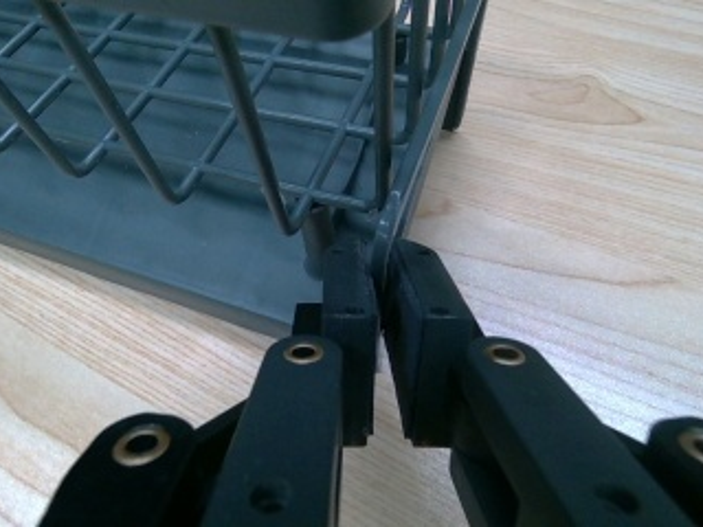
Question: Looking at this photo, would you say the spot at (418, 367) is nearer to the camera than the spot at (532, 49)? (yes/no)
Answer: Yes.

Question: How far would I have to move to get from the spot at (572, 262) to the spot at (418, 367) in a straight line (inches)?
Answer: Roughly 3.4 inches.

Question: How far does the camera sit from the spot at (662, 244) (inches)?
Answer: Roughly 5.6 inches.

